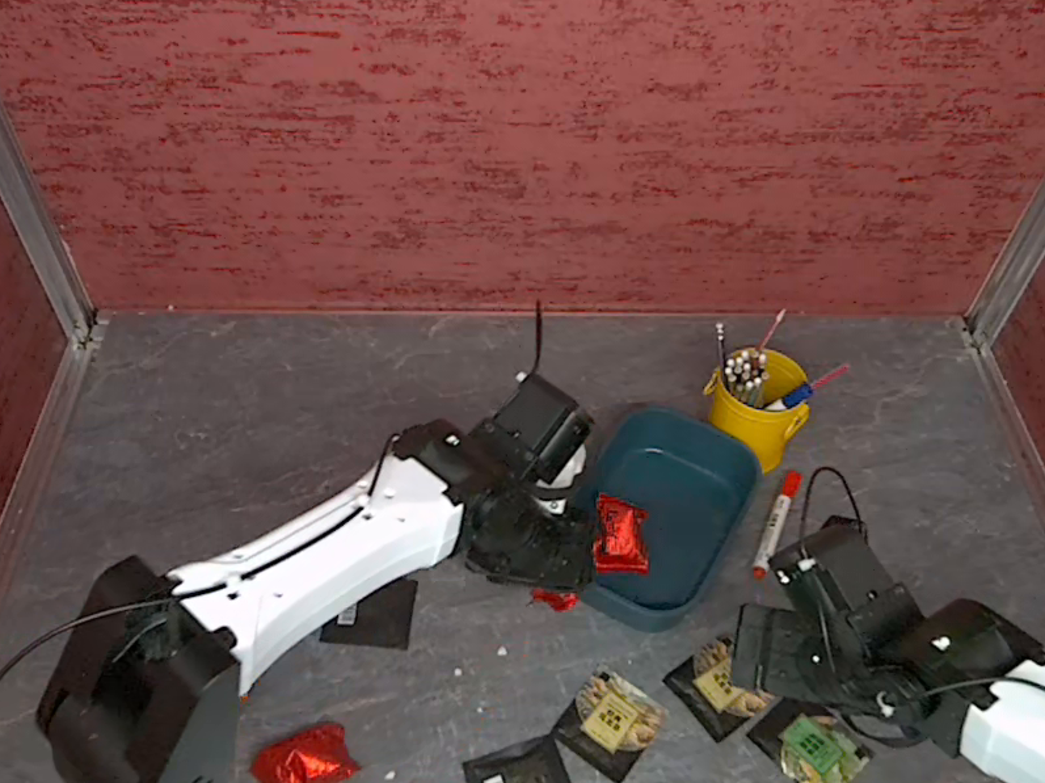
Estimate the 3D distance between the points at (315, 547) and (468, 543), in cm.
12.8
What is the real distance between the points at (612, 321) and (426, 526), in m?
0.697
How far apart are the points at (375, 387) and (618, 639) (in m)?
0.430
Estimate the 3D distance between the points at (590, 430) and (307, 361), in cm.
57.9
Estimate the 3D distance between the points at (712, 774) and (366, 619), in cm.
36.2
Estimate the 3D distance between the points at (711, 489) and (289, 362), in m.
0.537
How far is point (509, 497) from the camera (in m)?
0.629
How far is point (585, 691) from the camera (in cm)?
91.7
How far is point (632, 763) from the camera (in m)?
0.875
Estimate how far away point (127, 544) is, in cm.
102.6
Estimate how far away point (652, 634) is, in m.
0.958
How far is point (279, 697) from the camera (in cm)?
91.6
